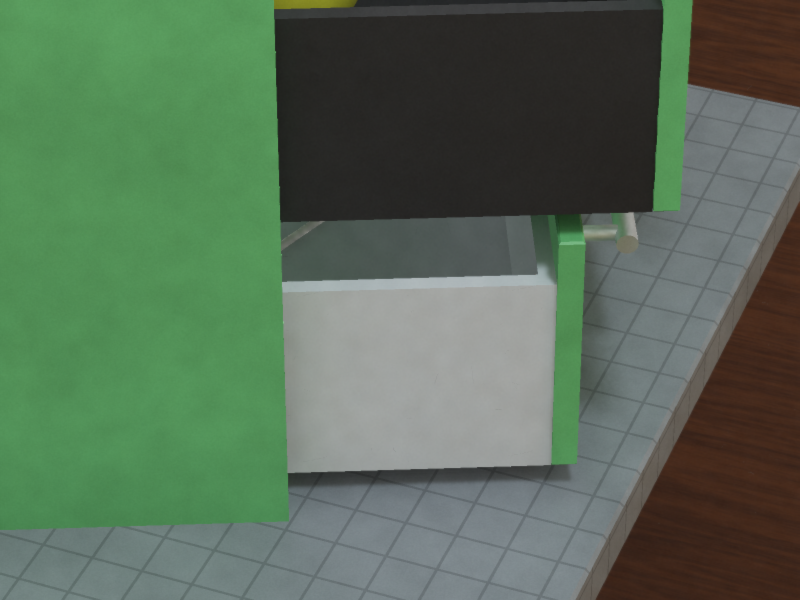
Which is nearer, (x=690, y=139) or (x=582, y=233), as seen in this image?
(x=582, y=233)

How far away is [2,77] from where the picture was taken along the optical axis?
4.558 feet

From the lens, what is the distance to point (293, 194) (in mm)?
1457

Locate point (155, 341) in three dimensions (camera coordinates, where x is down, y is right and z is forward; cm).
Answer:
(1.9, -11.0, 147.7)

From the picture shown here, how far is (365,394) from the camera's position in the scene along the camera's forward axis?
1.527 m

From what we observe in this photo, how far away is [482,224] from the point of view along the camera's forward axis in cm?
170.9

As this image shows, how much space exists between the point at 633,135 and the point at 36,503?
330mm

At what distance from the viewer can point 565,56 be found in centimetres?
142.0

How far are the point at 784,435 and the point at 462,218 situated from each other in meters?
0.751

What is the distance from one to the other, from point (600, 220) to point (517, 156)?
29.3 centimetres

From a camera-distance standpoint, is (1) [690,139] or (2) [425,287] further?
(1) [690,139]

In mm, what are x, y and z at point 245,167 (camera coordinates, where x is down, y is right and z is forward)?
(-57, -67, 1422)

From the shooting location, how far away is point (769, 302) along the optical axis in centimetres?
234.3

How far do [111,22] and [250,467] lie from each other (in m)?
0.249

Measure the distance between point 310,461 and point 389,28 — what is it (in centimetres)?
24.2

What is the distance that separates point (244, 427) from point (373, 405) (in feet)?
0.209

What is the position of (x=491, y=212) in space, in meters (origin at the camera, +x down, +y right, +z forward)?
(-0.039, 0.041, 1.468)

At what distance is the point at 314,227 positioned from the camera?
1705mm

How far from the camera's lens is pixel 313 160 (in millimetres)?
1447

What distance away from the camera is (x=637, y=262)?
1.708m

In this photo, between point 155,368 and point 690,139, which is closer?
point 155,368
